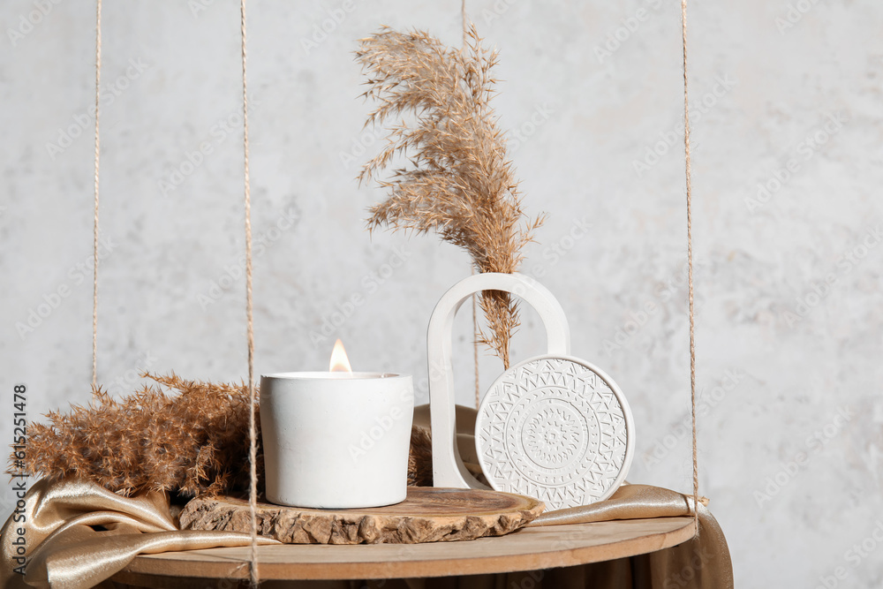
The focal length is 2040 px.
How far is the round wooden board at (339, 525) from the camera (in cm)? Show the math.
Endpoints: (179, 521), (542, 512)
True size ≈ 20.6 cm
Apparent size = √((542 − 179)² + (521 − 512)²) = 363 px
Depth = focal length × true size / apparent size = 2040 × 20.6 / 363 = 115.8 cm
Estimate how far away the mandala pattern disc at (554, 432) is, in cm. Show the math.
Endpoints: (475, 432), (633, 432)
True size ≈ 9.8 cm
Apparent size = 633 − 475 = 158 px
Depth = focal length × true size / apparent size = 2040 × 9.8 / 158 = 126.5 cm
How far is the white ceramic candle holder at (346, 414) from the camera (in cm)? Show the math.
Endpoints: (338, 340), (338, 508)
True size ≈ 9.7 cm
Apparent size = 508 − 340 = 168 px
Depth = focal length × true size / apparent size = 2040 × 9.7 / 168 = 117.8 cm
